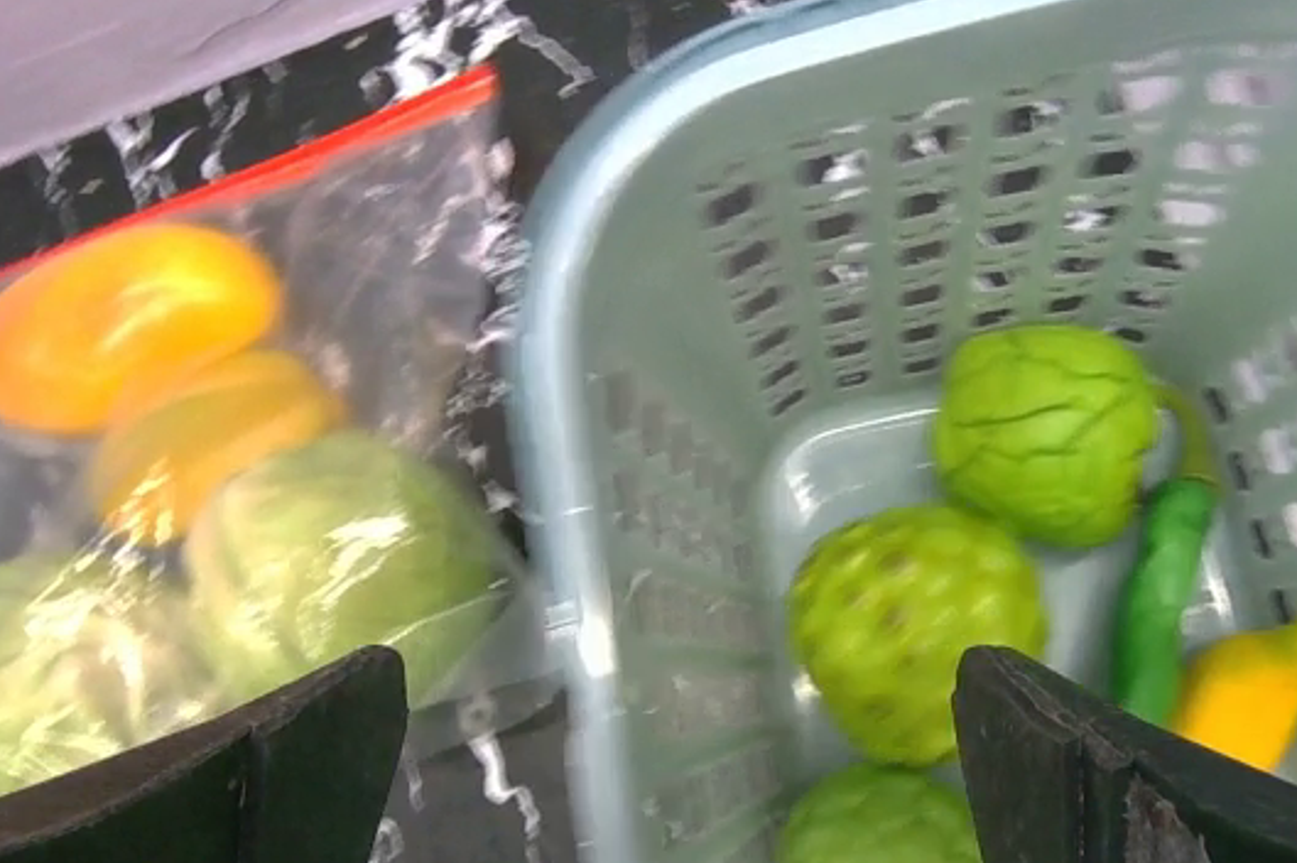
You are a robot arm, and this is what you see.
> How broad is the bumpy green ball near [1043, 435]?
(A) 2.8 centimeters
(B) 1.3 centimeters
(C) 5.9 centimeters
(C)
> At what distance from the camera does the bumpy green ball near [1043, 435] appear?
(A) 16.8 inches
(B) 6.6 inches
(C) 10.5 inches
(C)
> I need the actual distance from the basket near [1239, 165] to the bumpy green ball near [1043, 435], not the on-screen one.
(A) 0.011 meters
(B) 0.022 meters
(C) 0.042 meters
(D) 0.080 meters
(D)
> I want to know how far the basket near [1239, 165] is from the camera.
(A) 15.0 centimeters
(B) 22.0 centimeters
(B)
